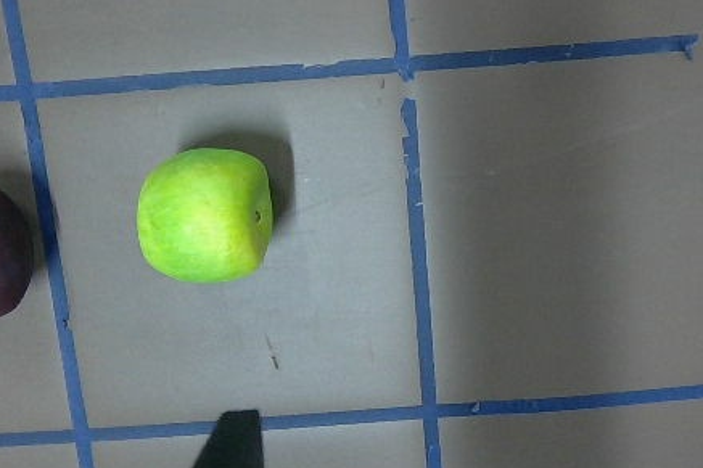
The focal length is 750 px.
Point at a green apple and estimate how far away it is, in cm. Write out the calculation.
Location: (203, 201)
Edge pixels: (137, 215), (272, 215)
Size in the image = 272 - 137 = 135 px
Physical size ≈ 7.6 cm
Distance from the camera = focal length * physical size / size in the image = 750 * 7.6 / 135 = 42.2 cm
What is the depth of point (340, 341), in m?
0.50
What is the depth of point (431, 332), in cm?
50.1
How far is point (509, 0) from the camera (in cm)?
46.1
